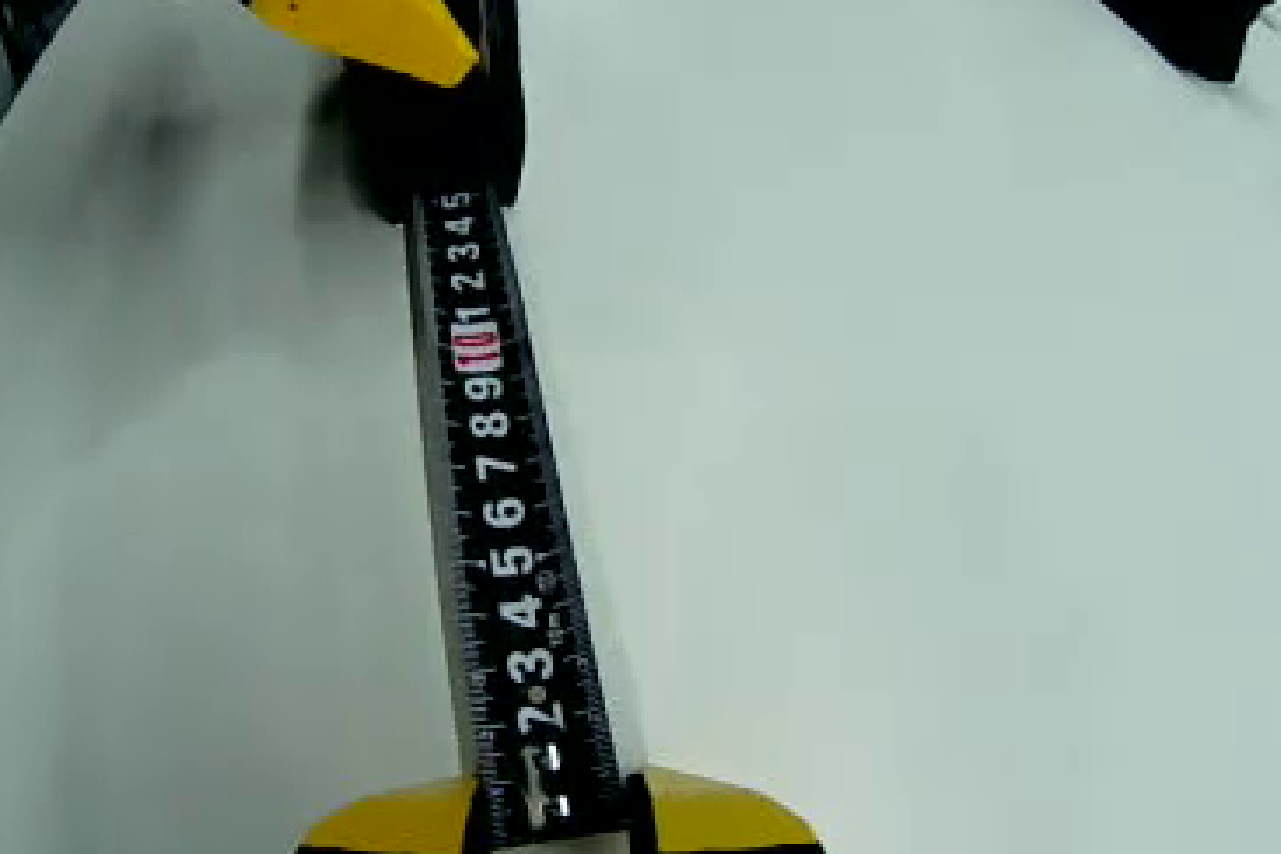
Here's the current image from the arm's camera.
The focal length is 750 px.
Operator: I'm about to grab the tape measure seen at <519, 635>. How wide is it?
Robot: 22 mm
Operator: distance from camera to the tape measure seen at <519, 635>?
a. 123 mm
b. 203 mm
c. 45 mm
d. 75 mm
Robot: a
